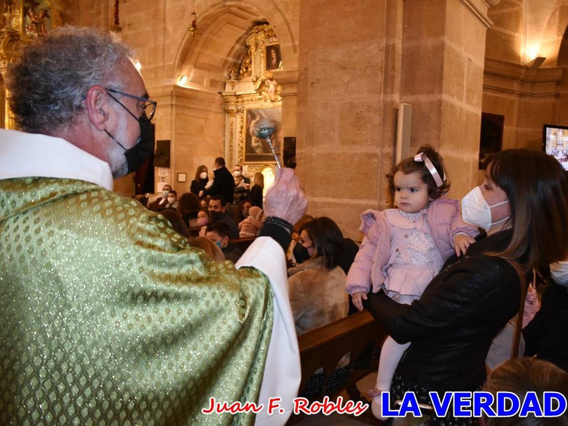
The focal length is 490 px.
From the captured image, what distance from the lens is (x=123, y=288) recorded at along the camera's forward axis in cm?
109

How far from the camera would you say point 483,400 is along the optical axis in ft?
4.00

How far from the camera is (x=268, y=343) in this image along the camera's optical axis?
4.07 feet

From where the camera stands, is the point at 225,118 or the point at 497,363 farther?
the point at 225,118

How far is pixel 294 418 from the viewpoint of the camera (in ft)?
7.78

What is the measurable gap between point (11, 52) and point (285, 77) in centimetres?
751

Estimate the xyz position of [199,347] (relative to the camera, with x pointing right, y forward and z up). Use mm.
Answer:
(-197, 1142, -312)

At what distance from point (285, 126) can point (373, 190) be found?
530cm

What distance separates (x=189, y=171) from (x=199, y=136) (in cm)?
103

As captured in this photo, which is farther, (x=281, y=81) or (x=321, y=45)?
(x=281, y=81)

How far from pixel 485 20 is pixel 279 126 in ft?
27.2

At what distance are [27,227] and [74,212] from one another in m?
0.11

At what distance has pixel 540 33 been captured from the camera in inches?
326

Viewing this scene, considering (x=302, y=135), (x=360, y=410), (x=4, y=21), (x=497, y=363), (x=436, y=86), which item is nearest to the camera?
(x=497, y=363)

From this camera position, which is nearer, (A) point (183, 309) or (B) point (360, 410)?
(A) point (183, 309)

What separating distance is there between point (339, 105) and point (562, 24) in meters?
6.12

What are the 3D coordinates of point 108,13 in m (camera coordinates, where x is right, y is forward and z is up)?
(-4.48, 12.58, 5.07)

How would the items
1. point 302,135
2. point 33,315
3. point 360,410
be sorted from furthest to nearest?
point 302,135
point 360,410
point 33,315

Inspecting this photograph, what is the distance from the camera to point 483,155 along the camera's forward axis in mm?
7920

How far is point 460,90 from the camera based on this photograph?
4296 millimetres

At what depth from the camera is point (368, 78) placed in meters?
4.03

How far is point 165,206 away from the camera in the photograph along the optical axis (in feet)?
26.8

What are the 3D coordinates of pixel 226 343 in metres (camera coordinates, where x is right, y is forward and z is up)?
(-0.13, 1.15, -0.30)
